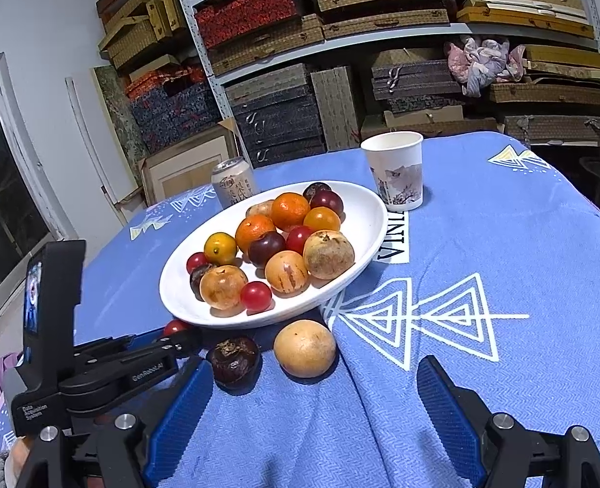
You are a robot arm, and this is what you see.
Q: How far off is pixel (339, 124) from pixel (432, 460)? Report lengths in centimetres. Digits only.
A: 135.8
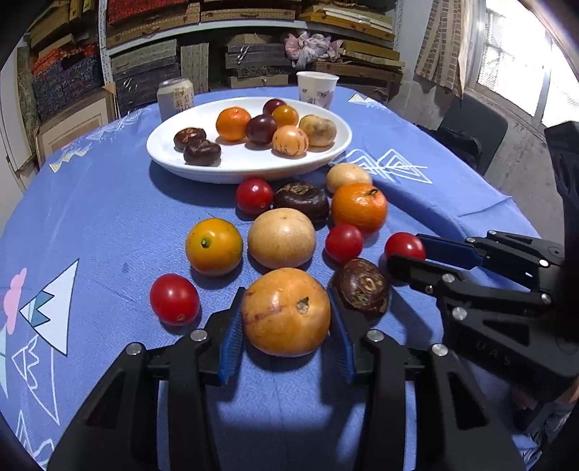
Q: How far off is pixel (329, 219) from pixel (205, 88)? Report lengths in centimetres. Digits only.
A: 129.4
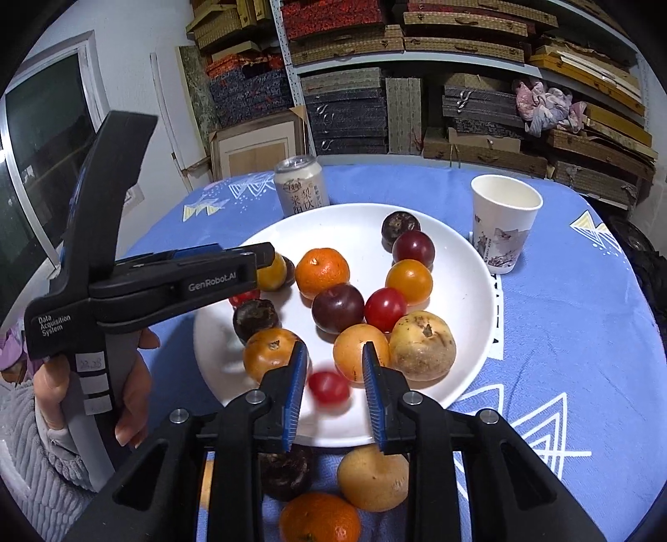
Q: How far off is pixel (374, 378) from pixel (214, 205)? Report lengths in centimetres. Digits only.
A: 50.1
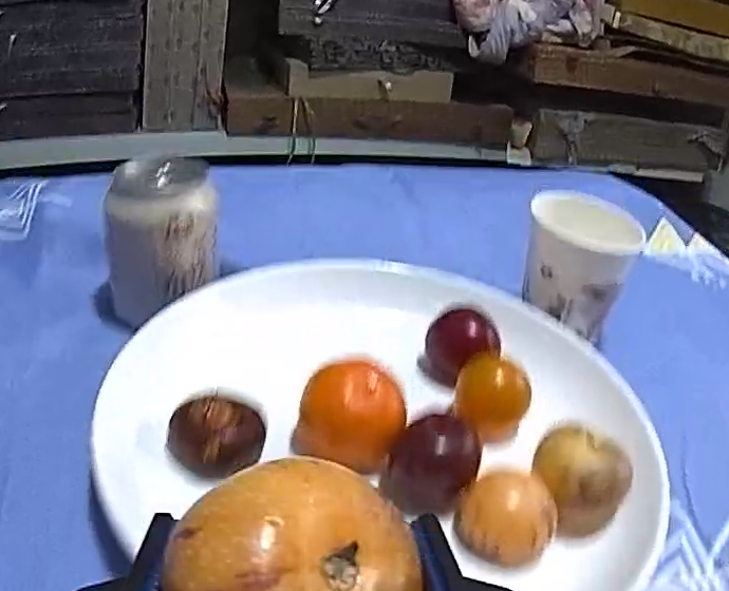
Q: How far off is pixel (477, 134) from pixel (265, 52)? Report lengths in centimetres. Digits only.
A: 49.0
